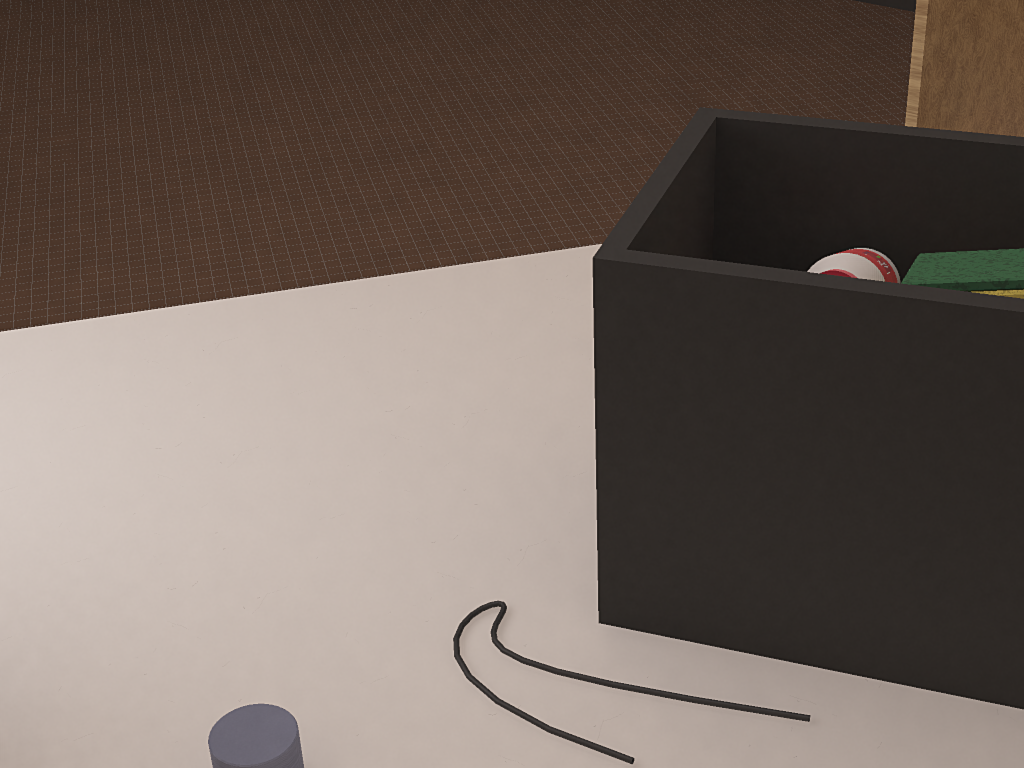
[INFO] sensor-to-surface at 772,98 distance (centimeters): 329.5
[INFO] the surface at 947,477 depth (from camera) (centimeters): 73.2
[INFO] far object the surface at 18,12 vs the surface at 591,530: surface at 18,12
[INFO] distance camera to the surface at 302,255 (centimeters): 274.5
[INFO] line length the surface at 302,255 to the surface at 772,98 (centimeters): 112.6
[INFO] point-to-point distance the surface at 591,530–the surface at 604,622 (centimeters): 8.6
